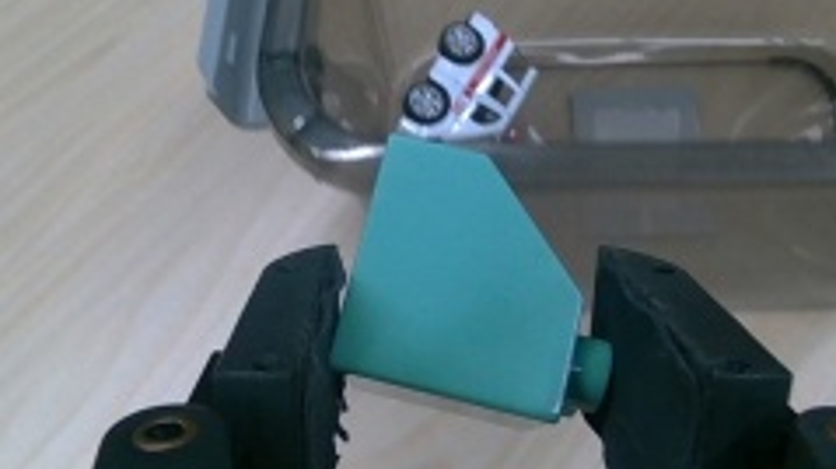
the blue-green block at pixel <459, 320> est. width ... 2.9 centimetres
the small white toy car depth from viewpoint ... 27.7 centimetres
